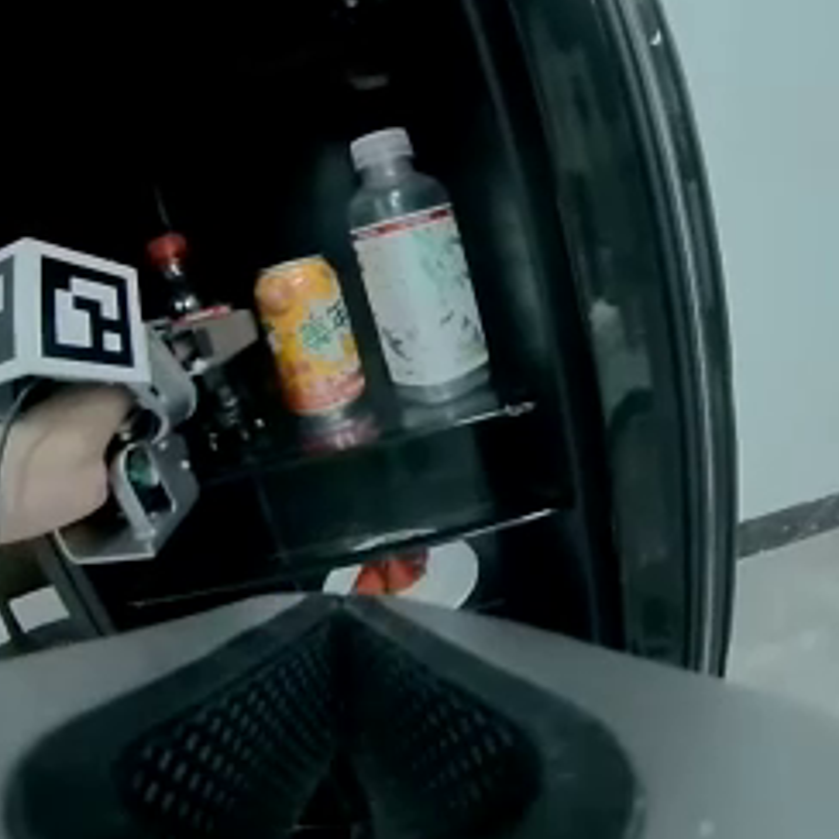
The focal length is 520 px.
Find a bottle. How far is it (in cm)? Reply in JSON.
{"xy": [407, 242], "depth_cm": 31.6}
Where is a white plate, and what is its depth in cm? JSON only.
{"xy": [452, 565], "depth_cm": 46.5}
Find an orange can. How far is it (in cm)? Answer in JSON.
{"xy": [300, 297], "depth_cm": 35.5}
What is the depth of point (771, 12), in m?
0.576
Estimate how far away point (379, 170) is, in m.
0.324
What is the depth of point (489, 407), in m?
0.305
